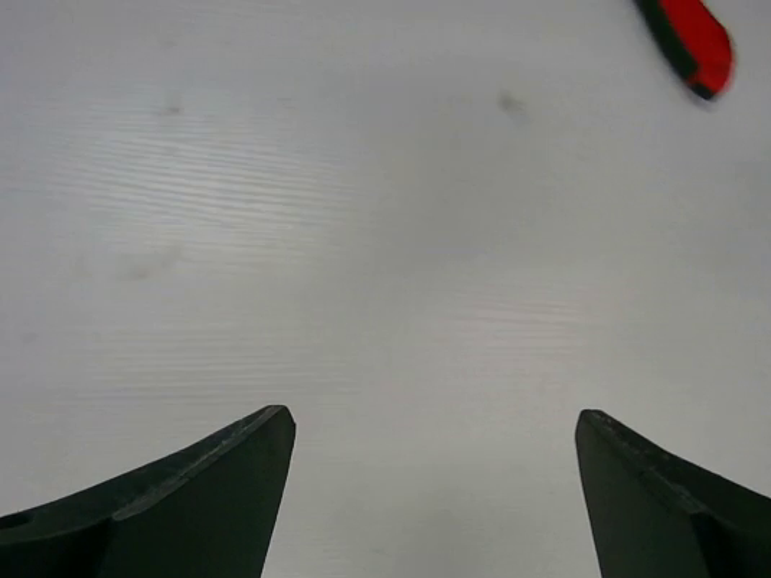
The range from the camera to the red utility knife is 35.5 cm.
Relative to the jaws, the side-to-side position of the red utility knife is 15.8 cm to the right.
